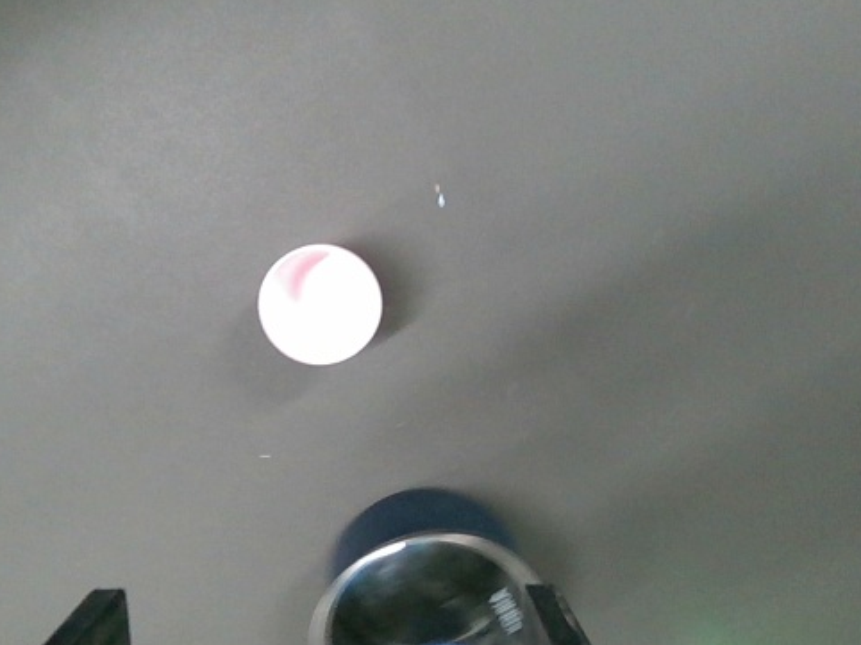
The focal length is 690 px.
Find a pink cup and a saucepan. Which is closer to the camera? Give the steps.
Pink cup: pixel (320, 304), depth ≈ 45.3 cm
Saucepan: pixel (424, 624), depth ≈ 52.7 cm
Depths: 45.3 < 52.7
Closer to the camera: pink cup
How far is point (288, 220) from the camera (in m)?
0.502
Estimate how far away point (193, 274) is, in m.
0.510
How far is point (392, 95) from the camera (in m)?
0.480
